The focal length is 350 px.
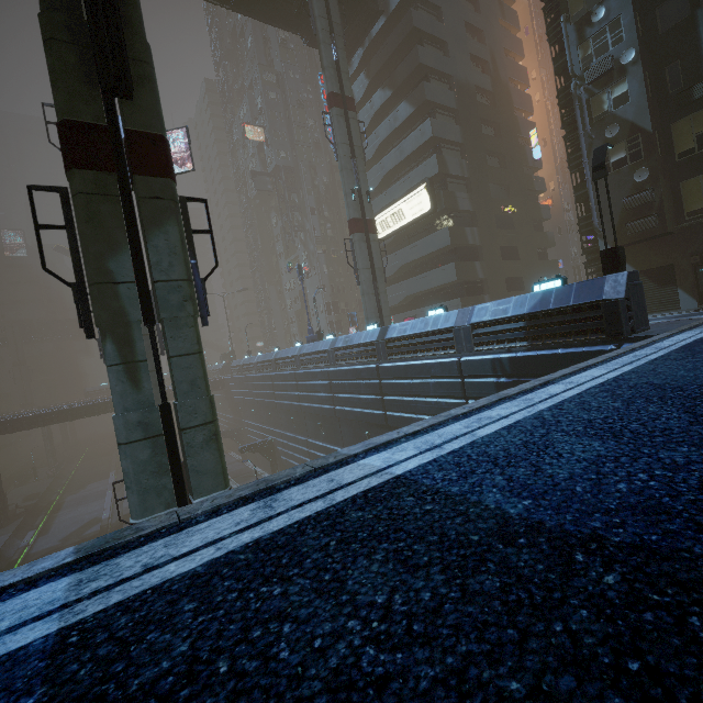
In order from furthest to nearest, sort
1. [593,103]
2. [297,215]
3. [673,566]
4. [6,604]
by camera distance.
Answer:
[297,215], [593,103], [6,604], [673,566]

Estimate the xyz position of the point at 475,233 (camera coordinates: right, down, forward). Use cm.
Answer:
(1084, -1036, 3084)

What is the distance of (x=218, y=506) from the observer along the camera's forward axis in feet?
9.94

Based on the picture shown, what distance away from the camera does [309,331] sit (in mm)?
30266

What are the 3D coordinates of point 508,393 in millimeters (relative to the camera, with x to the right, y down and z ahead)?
(2441, 659, 5480)

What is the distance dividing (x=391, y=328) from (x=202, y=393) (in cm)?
1323

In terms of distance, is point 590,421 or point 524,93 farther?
point 524,93

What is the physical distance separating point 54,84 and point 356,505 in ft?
35.7

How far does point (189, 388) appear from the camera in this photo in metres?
8.62

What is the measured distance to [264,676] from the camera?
1328 millimetres

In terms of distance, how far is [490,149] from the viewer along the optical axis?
33.1m

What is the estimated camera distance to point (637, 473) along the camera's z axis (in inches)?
92.6

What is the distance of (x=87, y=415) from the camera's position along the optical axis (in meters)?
43.6

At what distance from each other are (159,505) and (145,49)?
11.0 meters

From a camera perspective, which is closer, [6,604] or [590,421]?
[6,604]

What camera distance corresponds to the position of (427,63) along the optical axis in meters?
29.3

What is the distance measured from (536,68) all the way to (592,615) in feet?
210

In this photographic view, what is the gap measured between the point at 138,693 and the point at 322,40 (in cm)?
3311

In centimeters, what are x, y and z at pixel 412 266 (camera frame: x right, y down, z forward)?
(605, -845, 3491)

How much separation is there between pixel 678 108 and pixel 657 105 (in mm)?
1105

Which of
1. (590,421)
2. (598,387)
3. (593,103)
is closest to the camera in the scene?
(590,421)

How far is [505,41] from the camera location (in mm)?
36125

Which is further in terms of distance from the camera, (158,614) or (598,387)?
(598,387)
